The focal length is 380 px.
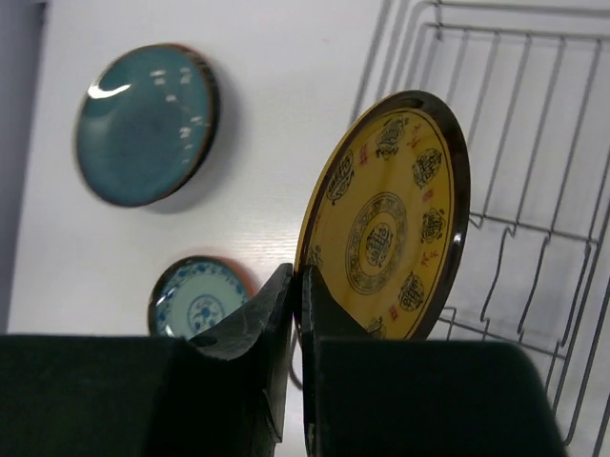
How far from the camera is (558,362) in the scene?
0.349 metres

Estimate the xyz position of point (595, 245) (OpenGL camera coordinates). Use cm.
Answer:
(26.7, -1.8, -35.1)

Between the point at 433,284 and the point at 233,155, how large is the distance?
1.145 feet

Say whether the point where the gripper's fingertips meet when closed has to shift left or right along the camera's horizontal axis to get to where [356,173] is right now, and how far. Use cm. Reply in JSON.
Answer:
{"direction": "right", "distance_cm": 2.5}

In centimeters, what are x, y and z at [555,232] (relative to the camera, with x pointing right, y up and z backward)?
(23.4, -0.7, -35.9)

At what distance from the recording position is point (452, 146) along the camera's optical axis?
200 millimetres

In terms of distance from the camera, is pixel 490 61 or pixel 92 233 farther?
pixel 92 233

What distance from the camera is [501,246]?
14.61 inches

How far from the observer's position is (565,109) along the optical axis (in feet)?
1.212

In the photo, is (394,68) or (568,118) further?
(394,68)

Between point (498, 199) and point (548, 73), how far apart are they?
139 mm

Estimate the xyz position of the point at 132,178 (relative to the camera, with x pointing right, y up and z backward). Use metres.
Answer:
(-0.235, 0.062, -0.483)

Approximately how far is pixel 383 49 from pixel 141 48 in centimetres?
31.4

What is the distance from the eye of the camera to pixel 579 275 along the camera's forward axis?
1.151ft

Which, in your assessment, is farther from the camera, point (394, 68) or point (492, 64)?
point (394, 68)

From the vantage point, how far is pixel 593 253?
351mm

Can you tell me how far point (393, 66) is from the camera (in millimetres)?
431

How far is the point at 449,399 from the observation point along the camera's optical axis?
31mm

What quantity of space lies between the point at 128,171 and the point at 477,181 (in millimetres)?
426

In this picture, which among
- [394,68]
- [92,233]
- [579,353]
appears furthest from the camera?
[92,233]

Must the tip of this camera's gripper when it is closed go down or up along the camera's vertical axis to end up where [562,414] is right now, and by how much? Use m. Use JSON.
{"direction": "down", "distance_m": 0.156}

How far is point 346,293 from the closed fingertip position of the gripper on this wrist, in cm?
3.5

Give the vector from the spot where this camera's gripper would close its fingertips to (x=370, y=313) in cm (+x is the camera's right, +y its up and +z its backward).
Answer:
(3.4, -2.5, -3.7)

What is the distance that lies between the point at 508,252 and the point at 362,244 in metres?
0.257

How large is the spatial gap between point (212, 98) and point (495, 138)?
32.0 cm

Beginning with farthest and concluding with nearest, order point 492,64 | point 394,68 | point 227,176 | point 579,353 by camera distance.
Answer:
point 227,176, point 394,68, point 492,64, point 579,353

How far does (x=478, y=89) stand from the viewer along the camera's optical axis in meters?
0.397
